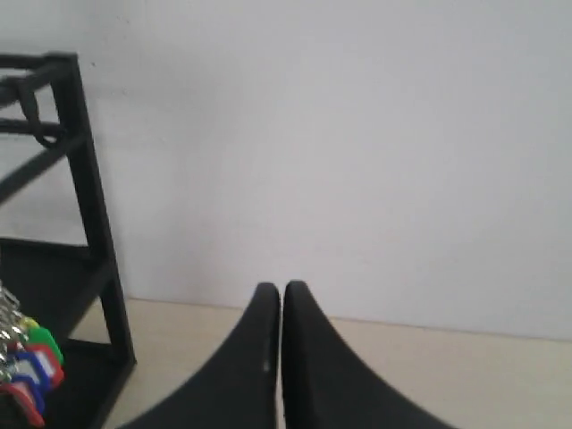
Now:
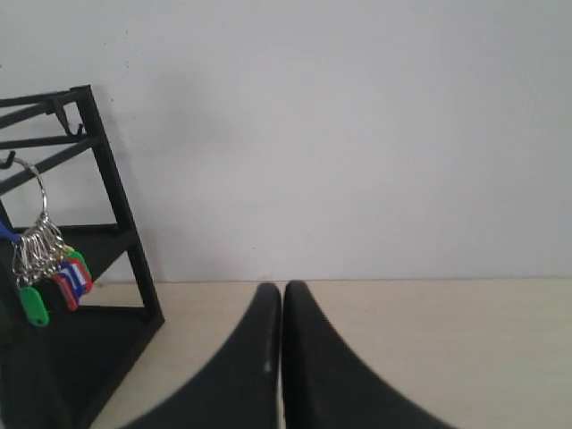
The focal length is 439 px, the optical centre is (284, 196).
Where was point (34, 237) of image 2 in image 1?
out of view
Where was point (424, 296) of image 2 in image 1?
[460, 356]
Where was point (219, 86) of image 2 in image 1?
[256, 72]
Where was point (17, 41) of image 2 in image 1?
out of view
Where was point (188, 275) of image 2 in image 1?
[163, 294]
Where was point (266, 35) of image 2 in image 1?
[343, 14]
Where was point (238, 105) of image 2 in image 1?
[278, 101]
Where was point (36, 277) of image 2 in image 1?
out of view
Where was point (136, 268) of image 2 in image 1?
[108, 304]
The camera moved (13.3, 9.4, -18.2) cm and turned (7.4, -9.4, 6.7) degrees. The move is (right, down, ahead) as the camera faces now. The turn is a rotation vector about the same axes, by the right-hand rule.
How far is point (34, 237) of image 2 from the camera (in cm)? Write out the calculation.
Same point in image 1: out of view, so can't triangulate
Depth by eye ≈ 45.0 cm
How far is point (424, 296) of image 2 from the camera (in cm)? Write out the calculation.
Same point in image 1: (460, 356)
Lens distortion: small
Without the rotation = (460, 356) rotated by (-7.4, 9.4, -6.7) degrees = (589, 412)
Shift in x = 589 − 424 = 165 px
Pixels from centre = 589 − 284 = 305 px
Depth = (focal length × move right − pixels from centre × move ahead) ÷ shift = (439 × 13.3 − 305 × (-18.2)) ÷ 165 = (5838.7 − (-5551)) ÷ 165 = 11389.7 ÷ 165 = 69.0 cm
